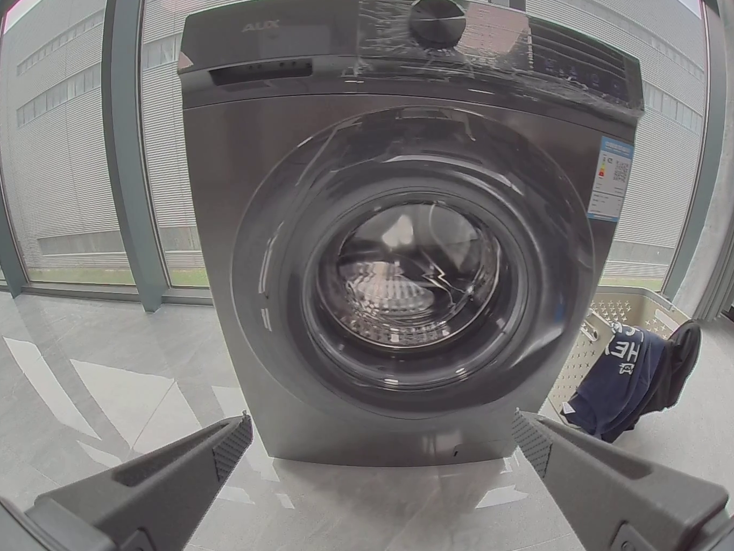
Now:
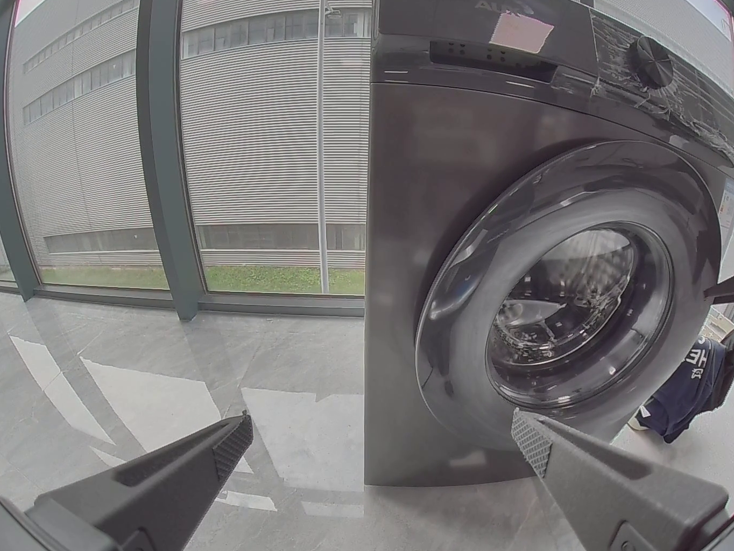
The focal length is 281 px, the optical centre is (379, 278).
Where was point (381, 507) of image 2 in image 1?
[280, 479]
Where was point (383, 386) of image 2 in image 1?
[241, 354]
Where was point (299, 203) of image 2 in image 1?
hidden
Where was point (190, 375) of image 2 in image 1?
[146, 359]
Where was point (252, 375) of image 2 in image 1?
[198, 358]
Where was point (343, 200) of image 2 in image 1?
hidden
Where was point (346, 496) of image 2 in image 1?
[253, 466]
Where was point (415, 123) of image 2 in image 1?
[209, 135]
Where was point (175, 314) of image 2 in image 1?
[141, 306]
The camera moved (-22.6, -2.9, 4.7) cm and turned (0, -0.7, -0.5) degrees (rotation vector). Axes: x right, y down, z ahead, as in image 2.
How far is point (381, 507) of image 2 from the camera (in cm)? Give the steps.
In image 1: (280, 479)
Lens distortion: too large to triangulate
Estimated depth ≈ 49.8 cm
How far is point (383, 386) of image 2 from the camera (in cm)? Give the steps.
In image 1: (241, 354)
Lens distortion: too large to triangulate
Estimated depth ≈ 37.7 cm
